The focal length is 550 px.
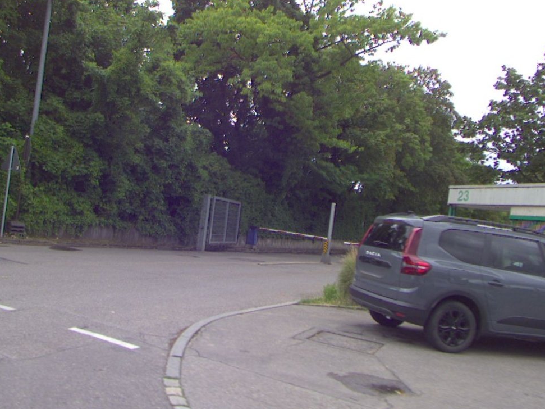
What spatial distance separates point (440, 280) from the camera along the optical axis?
713 cm

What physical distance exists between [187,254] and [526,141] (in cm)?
2089

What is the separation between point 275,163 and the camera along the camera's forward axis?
31203 millimetres

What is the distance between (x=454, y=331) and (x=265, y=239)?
80.6 ft

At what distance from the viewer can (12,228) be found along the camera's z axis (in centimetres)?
1531

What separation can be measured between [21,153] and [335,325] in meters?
11.9

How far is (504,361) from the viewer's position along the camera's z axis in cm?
724

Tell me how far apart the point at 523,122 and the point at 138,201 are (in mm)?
21490

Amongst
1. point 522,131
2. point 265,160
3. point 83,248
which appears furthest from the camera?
point 522,131

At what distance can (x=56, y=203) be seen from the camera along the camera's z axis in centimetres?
1691

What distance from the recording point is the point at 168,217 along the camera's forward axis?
22483 millimetres

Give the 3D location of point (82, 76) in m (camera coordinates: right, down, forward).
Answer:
(-6.71, -4.37, 18.94)

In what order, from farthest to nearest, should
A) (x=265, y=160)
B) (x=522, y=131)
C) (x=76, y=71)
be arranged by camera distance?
(x=522, y=131)
(x=265, y=160)
(x=76, y=71)

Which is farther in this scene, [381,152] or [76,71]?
[381,152]

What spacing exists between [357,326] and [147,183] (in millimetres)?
13647

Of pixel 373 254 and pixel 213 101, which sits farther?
pixel 213 101

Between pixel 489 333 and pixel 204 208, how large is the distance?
56.4ft

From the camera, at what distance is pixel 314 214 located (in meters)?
39.0

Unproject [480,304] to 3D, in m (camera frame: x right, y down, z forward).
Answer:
(2.56, 1.21, 7.31)

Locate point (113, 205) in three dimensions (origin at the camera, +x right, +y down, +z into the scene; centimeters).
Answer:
(-567, 3, 1921)

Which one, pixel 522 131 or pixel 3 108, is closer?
pixel 3 108

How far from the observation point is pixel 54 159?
1683cm

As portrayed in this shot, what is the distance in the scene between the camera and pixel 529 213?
19.8 meters
